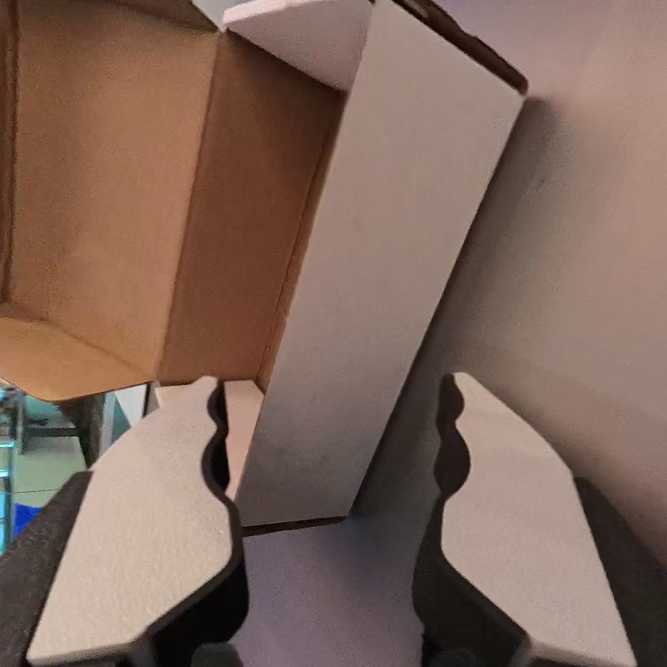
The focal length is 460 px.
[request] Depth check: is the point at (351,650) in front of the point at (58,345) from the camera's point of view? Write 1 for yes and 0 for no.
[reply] 1
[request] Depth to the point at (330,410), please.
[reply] Its depth is about 146 millimetres.
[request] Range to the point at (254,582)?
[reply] Looks like 232 millimetres.
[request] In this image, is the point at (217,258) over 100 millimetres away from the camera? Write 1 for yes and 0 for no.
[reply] 1
